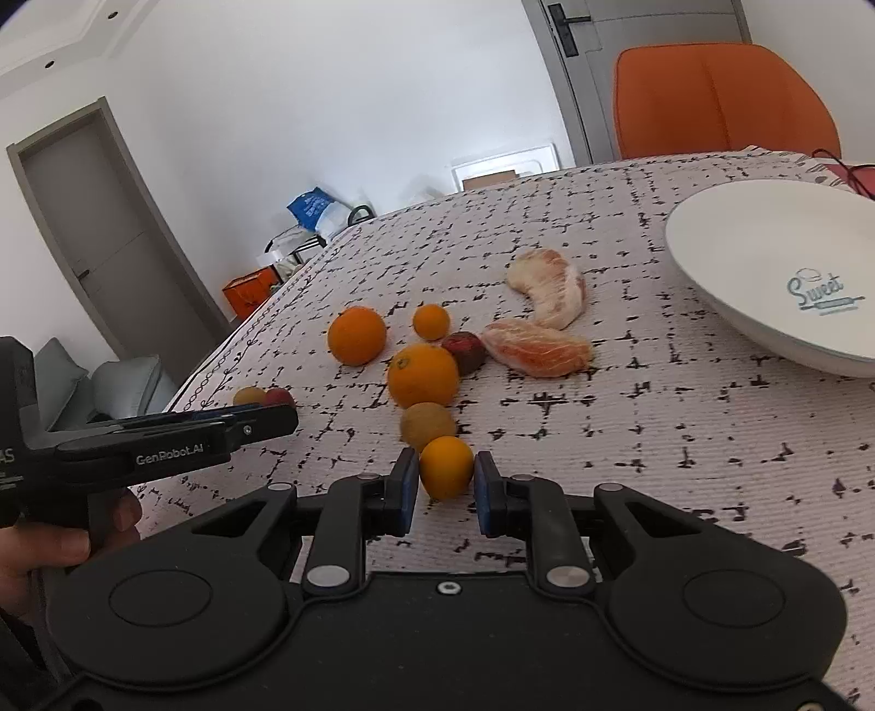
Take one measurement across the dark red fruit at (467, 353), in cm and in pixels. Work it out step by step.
Actual span ≈ 2.5 cm
Edge pixels: (454, 332), (477, 369)
Apparent span = sqrt((477 - 454)^2 + (369 - 332)^2) = 44 px
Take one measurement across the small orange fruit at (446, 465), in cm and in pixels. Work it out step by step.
Actual span ≈ 2.1 cm
Edge pixels: (444, 436), (449, 499)
Apparent span = sqrt((449 - 444)^2 + (499 - 436)^2) = 63 px
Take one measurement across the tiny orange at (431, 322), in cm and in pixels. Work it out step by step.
Actual span ≈ 2.5 cm
Edge pixels: (412, 322), (450, 322)
Apparent span = 450 - 412 = 38 px
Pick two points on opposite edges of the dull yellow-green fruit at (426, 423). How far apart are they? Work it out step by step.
Actual span ≈ 2.6 cm
Edge pixels: (401, 436), (450, 412)
Apparent span = sqrt((450 - 401)^2 + (436 - 412)^2) = 55 px
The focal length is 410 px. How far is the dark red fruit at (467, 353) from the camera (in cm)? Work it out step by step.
Distance = focal length * actual span / apparent span = 410 * 2.5 / 44 = 23.3 cm
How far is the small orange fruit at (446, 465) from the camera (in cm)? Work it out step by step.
Distance = focal length * actual span / apparent span = 410 * 2.1 / 63 = 13.7 cm
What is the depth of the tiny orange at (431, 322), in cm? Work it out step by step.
Distance = focal length * actual span / apparent span = 410 * 2.5 / 38 = 27.0 cm
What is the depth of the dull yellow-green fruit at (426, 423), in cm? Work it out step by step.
Distance = focal length * actual span / apparent span = 410 * 2.6 / 55 = 19.4 cm
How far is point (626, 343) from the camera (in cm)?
20.3
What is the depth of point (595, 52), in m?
1.152
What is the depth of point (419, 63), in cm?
138.0
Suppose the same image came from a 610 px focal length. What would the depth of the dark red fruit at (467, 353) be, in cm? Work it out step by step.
Distance = focal length * actual span / apparent span = 610 * 2.5 / 44 = 34.7 cm
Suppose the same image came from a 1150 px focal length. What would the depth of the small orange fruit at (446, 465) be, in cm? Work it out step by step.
Distance = focal length * actual span / apparent span = 1150 * 2.1 / 63 = 38.3 cm
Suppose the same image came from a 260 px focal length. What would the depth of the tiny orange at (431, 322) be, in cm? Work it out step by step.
Distance = focal length * actual span / apparent span = 260 * 2.5 / 38 = 17.1 cm
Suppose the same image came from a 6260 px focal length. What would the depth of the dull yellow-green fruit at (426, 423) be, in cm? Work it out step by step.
Distance = focal length * actual span / apparent span = 6260 * 2.6 / 55 = 295.9 cm
